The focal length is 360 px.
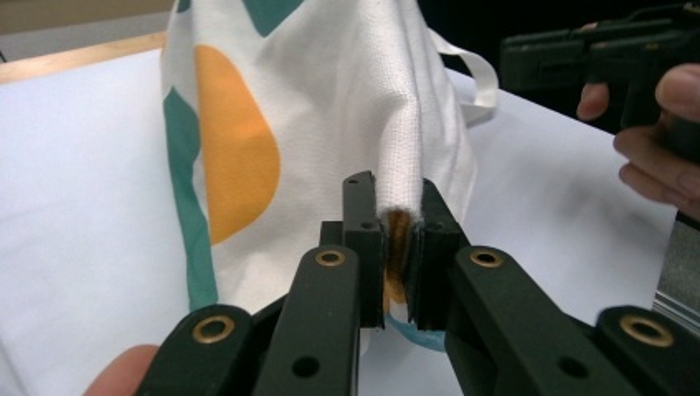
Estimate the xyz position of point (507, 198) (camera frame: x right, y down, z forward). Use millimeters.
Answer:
(118, 0, 268)

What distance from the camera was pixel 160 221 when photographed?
22.7 cm

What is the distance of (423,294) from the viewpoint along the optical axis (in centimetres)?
8.4

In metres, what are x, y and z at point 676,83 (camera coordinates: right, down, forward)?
(0.153, -0.054, 0.167)

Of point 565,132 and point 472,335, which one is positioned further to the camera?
point 565,132

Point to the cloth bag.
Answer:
[331, 124]

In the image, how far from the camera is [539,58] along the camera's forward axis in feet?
0.69

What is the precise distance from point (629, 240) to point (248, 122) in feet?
0.87

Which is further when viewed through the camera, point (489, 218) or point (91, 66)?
point (91, 66)

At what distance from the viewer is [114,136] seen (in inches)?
11.08

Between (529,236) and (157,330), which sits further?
(529,236)

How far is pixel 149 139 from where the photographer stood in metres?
0.28

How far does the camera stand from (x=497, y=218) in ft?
0.83

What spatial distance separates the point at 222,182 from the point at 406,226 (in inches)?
4.61

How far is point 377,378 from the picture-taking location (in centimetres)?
17.1

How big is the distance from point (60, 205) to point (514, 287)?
0.888ft

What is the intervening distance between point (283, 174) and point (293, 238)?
3.2 centimetres

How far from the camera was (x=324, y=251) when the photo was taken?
3.03 inches
